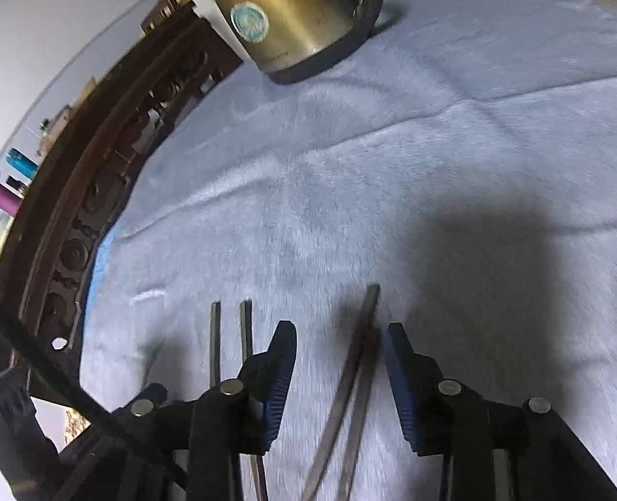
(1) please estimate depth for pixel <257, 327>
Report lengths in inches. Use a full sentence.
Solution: From where the picture was taken, pixel <257, 327> is about 7.7 inches away.
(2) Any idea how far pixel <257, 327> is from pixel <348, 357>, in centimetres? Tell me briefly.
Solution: Straight-line distance, pixel <257, 327> to pixel <348, 357>: 7.0 centimetres.
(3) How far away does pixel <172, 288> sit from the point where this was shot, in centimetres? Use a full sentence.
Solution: Pixel <172, 288> appears at a camera distance of 27.5 centimetres.
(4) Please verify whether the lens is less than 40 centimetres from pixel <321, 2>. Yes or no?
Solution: yes
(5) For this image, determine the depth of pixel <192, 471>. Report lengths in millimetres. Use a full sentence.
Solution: The estimated depth of pixel <192, 471> from the camera is 49 millimetres.
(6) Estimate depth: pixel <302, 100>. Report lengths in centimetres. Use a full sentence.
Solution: In this image, the depth of pixel <302, 100> is roughly 29.2 centimetres.
